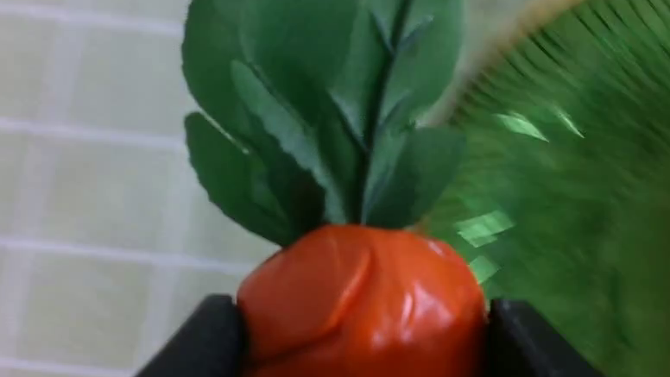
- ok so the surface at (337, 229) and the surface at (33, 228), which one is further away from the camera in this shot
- The surface at (33, 228), it's more distant.
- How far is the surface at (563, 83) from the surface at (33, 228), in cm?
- It comes to 17.4 cm.
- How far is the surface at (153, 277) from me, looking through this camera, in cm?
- The depth is 25.7 cm.
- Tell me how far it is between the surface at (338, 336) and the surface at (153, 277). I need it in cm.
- Around 17.0 cm, point to point.
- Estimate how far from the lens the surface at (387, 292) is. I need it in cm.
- About 10.0 cm.
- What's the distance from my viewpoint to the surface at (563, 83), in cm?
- It's 22.6 cm away.
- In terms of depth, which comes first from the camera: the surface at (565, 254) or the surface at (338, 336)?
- The surface at (338, 336) is closest.
